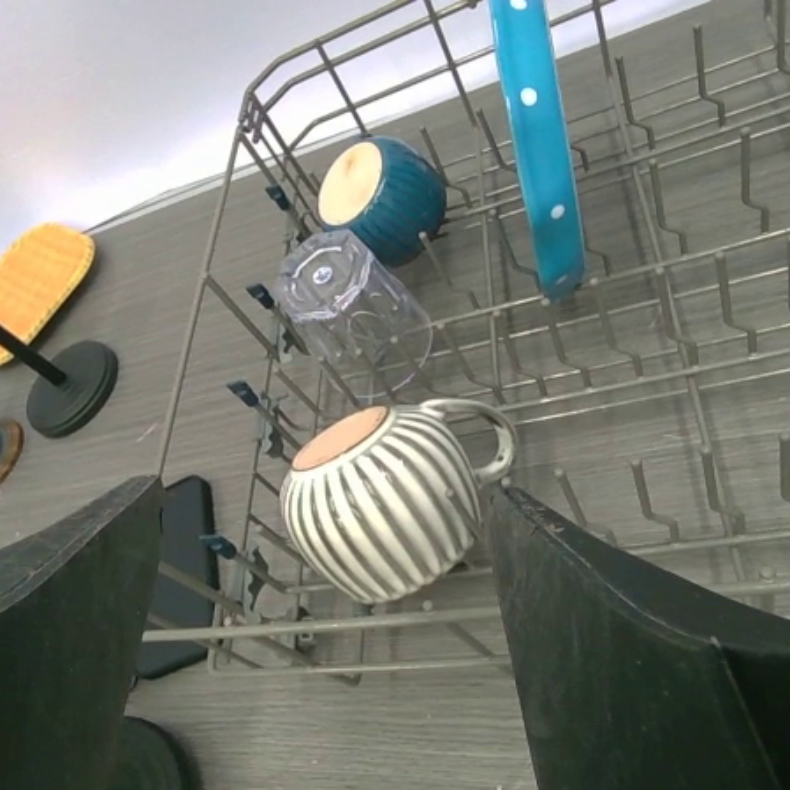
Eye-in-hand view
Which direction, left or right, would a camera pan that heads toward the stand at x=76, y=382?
left

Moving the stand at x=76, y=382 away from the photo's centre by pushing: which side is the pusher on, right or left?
right

